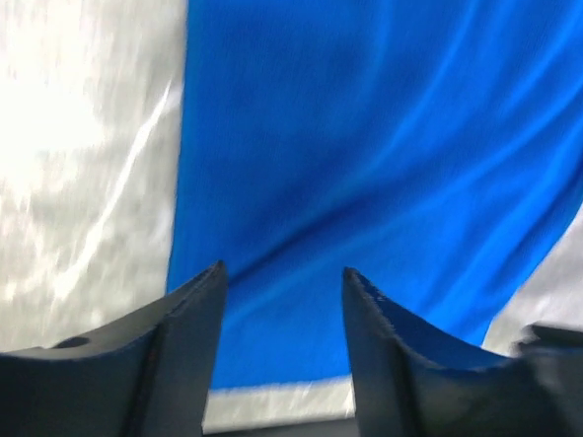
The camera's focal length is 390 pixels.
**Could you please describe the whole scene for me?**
A piece of blue fabric with soft folds is spread over a pale, greyish surface that has light streaks and spots on it. Two dark gripper fingers reach in from the bottom of the view, apart from each other. A dark strip is also visible along the bottom edge between them.

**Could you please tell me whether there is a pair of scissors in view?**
No, there are no scissors in view.

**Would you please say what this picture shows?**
A blue cloth lies on a pale surface, with the dark fingers of a gripper in front of it.

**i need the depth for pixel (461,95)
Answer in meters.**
0.200m

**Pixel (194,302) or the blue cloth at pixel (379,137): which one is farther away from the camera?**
the blue cloth at pixel (379,137)

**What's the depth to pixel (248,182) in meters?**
0.187m

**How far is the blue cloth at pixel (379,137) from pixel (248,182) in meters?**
0.070m

